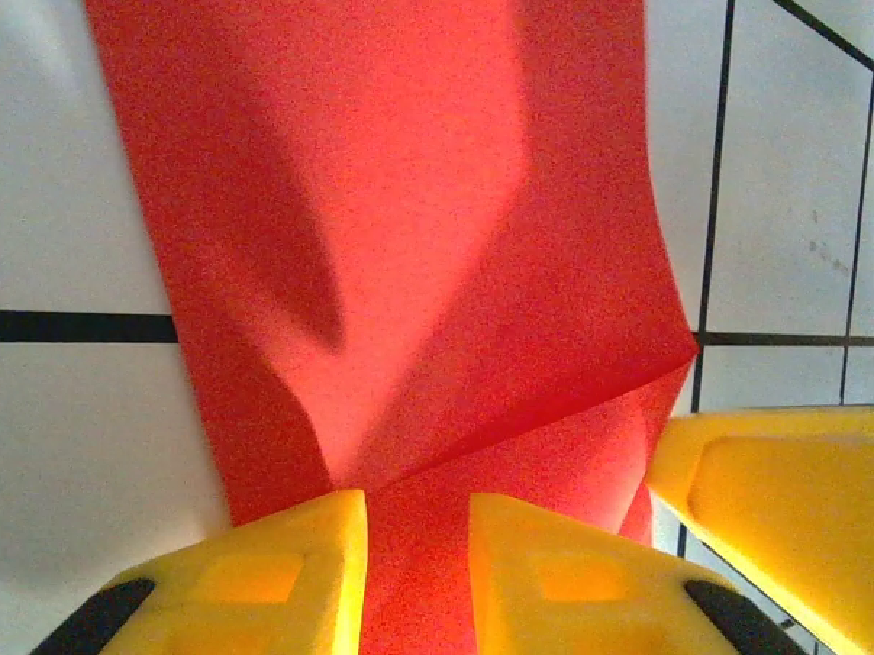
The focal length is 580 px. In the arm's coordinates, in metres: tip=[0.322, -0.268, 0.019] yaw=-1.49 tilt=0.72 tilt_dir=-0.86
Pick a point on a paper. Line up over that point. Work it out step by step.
Paper: at (410, 220)
Where the gripper would land: (389, 503)
Error right in the picture ≈ 0.005 m
Error up in the picture ≈ 0.049 m
Picture right, in the arm's axes = (cos(yaw), sin(yaw)) = (cos(-1.49), sin(-1.49)) = (0.081, -0.997)
Picture up, in the arm's axes = (-sin(yaw), cos(yaw)) = (0.997, 0.081)
Move = error right × picture right + error up × picture up = 0.005 × (0.081, -0.997) + 0.049 × (0.997, 0.081) = (0.049, -0.001) m
Target = tip + move = (0.322, -0.268) + (0.049, -0.001) = (0.371, -0.269) m
Length of the move = √(0.049² + (-0.001)²) = 0.049 m
Already lined up (within 0.02 m)? 0.049 ≥ 0.02, so no
